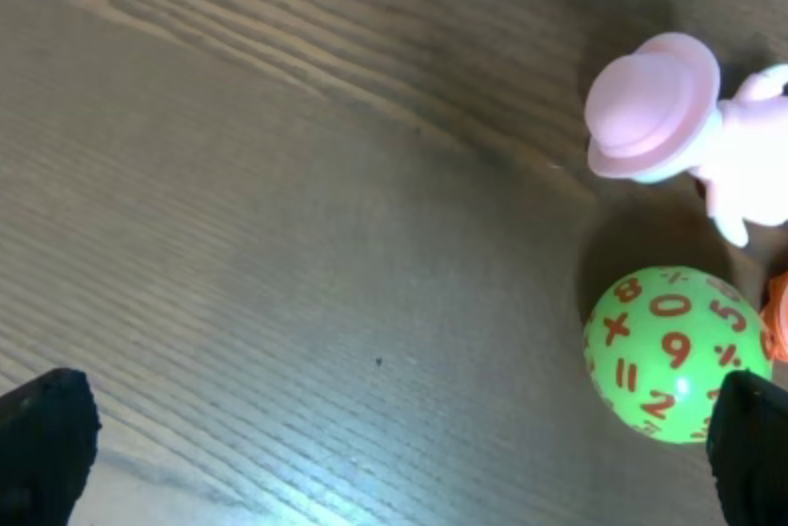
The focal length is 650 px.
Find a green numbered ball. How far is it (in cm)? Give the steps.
Pixel: (673, 327)
Opposite edges: (612, 407), (734, 288)
Size in the image = sqrt((734 - 612)**2 + (407 - 288)**2) = 170 px
Actual size ~ 6.2 cm
Depth = focal length * actual size / size in the image = 650 * 6.2 / 170 = 23.7 cm
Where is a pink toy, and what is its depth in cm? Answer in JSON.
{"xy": [767, 149], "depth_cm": 25.8}
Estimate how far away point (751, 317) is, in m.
0.230
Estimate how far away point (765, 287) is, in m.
0.286
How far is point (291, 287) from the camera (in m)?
0.301
